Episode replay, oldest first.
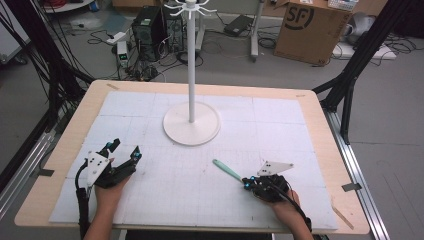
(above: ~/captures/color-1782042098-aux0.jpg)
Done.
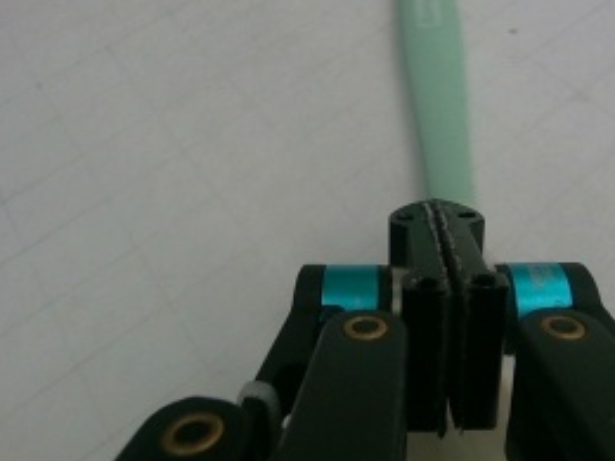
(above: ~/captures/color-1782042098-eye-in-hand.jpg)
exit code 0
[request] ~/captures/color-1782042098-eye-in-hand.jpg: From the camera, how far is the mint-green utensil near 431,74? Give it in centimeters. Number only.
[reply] 14.6
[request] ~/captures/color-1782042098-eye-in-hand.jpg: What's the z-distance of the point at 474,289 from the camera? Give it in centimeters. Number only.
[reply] 7.1
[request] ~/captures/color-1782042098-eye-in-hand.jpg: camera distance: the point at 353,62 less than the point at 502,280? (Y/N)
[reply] N
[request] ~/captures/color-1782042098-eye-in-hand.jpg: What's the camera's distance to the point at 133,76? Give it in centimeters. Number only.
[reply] 17.1
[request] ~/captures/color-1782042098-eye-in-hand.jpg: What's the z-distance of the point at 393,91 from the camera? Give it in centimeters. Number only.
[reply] 14.6
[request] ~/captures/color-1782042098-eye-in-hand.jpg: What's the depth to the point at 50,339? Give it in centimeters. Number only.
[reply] 13.0
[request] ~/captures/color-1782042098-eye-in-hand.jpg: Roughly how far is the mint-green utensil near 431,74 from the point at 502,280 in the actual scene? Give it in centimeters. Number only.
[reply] 9.1
